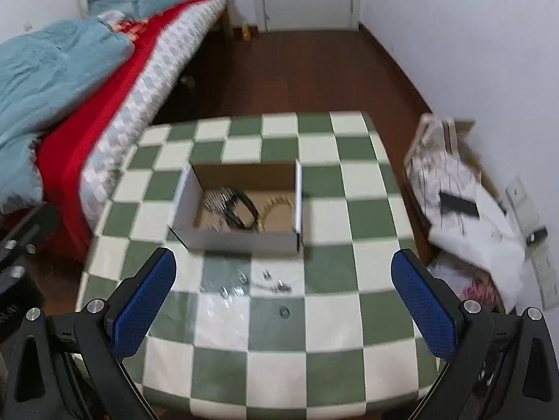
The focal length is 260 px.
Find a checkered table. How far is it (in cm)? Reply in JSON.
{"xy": [327, 365], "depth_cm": 25.7}
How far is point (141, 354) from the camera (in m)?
0.259
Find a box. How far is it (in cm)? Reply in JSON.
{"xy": [237, 242], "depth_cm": 33.7}
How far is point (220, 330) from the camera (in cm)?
29.2
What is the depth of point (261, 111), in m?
1.285
